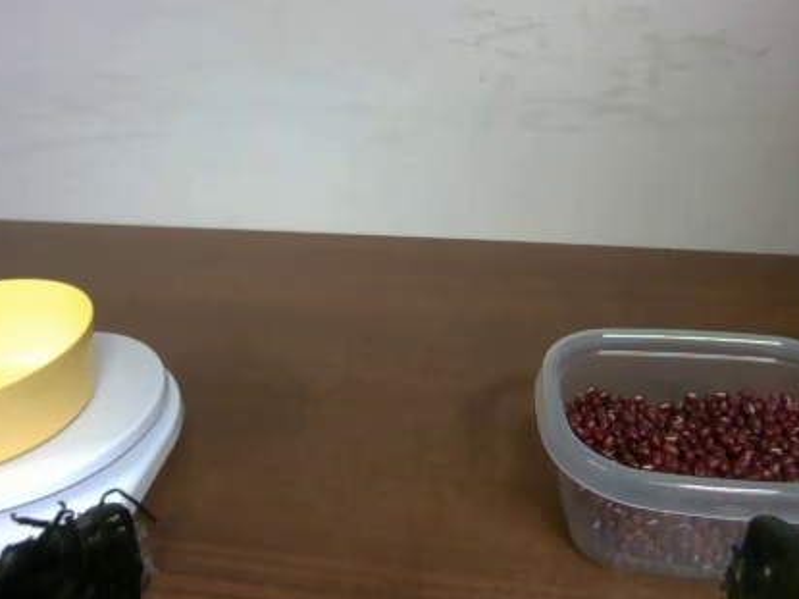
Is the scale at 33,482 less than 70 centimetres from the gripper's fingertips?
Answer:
yes
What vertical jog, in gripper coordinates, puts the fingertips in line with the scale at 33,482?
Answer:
The up/down move of the end effector in its own frame that lines it up with the scale at 33,482 is 116 millimetres down.
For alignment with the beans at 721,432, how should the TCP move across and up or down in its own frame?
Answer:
It's 138 millimetres to the right and 113 millimetres down in the gripper's frame.
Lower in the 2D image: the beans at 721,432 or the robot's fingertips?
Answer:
The robot's fingertips are lower in the 2D image.
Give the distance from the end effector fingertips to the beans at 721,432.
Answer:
My estimate: 260 millimetres.
